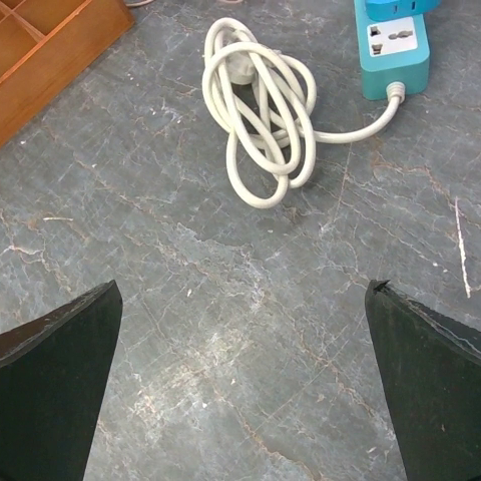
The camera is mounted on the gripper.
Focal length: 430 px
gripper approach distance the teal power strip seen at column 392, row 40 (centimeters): 24
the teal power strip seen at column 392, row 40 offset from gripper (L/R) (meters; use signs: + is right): +0.11
